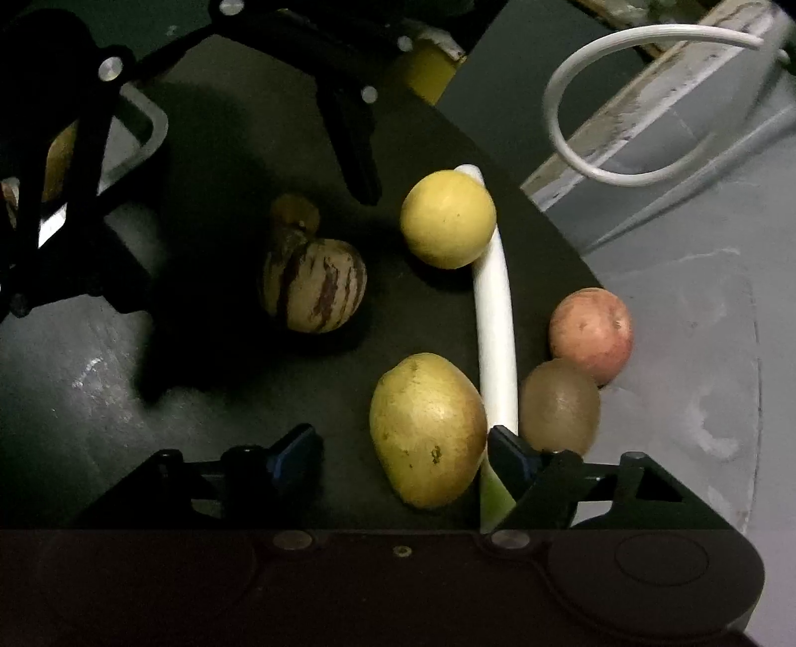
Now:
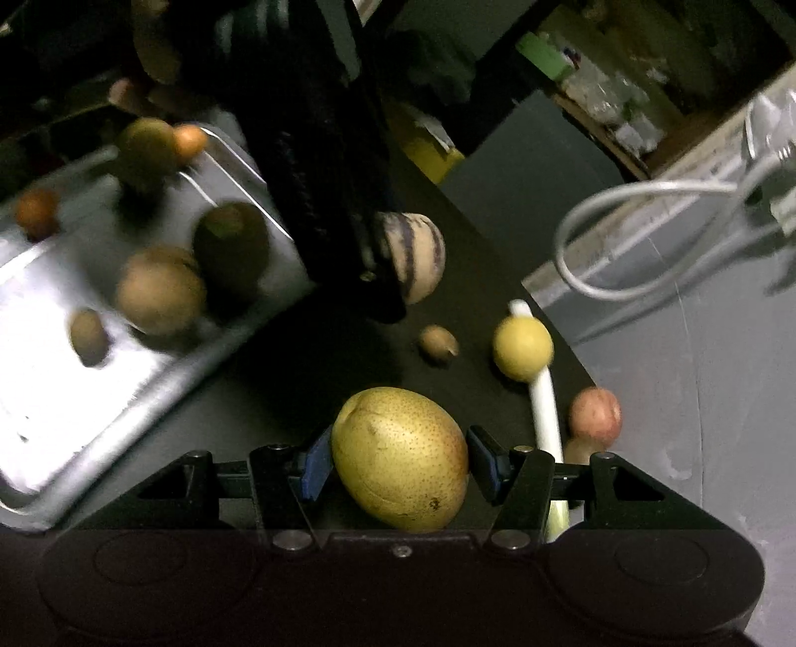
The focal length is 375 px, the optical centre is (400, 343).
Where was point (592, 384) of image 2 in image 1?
[596, 287]
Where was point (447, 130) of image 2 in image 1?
[456, 39]
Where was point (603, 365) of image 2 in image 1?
[622, 268]
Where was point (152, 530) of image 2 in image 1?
on the gripper
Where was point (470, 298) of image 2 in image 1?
[382, 163]
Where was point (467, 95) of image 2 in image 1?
[471, 4]
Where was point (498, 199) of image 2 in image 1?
[505, 96]
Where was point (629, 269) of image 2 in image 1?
[652, 150]
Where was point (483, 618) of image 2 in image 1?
on the gripper
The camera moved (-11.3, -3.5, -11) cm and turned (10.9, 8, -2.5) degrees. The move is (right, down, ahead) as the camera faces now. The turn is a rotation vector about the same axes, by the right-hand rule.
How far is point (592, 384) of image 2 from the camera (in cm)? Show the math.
In image 1: (596, 287)
Lens distortion: too large to triangulate
Estimated depth ≈ 43.8 cm
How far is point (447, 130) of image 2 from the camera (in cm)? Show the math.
In image 1: (456, 39)
Lens distortion: too large to triangulate
Estimated depth ≈ 142.5 cm
